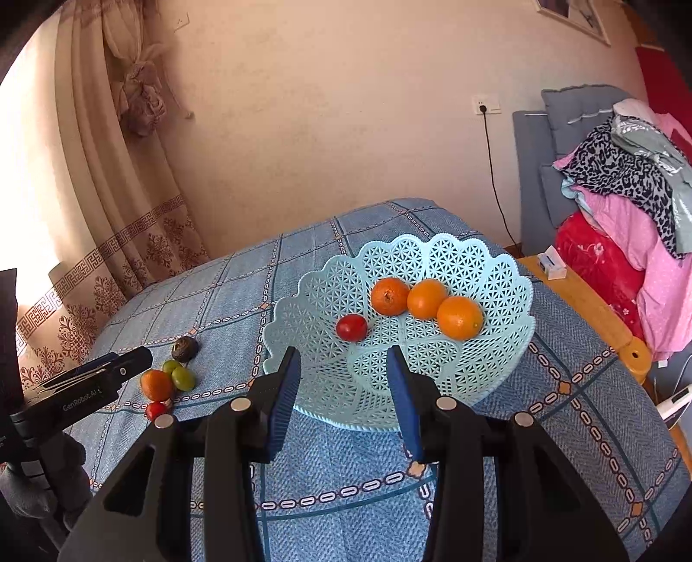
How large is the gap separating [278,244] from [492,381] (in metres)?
0.493

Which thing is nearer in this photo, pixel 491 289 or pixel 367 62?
pixel 491 289

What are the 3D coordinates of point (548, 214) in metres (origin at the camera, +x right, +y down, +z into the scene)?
(1.063, -0.369, 1.047)

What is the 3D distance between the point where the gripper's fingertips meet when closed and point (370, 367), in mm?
97

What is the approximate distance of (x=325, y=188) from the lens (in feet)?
3.723

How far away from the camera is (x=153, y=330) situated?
0.376 m

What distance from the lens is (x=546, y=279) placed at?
79.9 centimetres

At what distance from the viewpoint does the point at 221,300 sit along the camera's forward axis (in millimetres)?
395

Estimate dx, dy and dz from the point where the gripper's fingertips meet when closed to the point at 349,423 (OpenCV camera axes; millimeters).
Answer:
(2, 37, 0)

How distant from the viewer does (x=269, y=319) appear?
327mm

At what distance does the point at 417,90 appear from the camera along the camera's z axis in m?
0.929

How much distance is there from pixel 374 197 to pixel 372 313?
1.008 metres

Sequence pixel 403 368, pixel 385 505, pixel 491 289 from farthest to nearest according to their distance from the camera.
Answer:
pixel 491 289
pixel 385 505
pixel 403 368

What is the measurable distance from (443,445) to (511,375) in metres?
0.149

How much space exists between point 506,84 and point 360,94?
0.808 meters

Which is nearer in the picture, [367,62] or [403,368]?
[403,368]

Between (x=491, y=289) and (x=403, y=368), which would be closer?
(x=403, y=368)

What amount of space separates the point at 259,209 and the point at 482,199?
1132 millimetres

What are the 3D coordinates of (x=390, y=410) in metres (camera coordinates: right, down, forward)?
(0.032, 0.086, 0.168)

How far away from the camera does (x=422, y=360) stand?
20.5 centimetres

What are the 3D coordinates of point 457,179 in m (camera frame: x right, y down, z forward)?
(0.567, -0.526, 1.163)

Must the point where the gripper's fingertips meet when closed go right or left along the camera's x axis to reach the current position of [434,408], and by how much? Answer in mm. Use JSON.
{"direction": "right", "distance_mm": 27}

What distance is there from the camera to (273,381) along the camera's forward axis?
0.301 ft

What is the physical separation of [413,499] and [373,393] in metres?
0.091

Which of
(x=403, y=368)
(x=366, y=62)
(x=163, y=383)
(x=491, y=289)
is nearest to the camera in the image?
(x=403, y=368)

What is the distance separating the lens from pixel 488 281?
21.1cm

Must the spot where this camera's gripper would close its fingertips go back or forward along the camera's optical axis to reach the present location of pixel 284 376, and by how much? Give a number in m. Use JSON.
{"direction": "back", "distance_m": 0.033}
